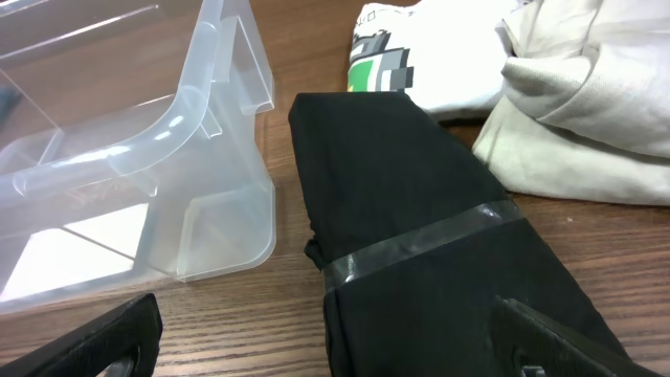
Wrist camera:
Along the tool axis, the black garment near column 392, row 177 sits beyond the tool tip by 10 centimeters.
To line up with the container near column 148, row 145, the gripper must shift left.
To center on the black garment near column 392, row 177, the arm must translate right.
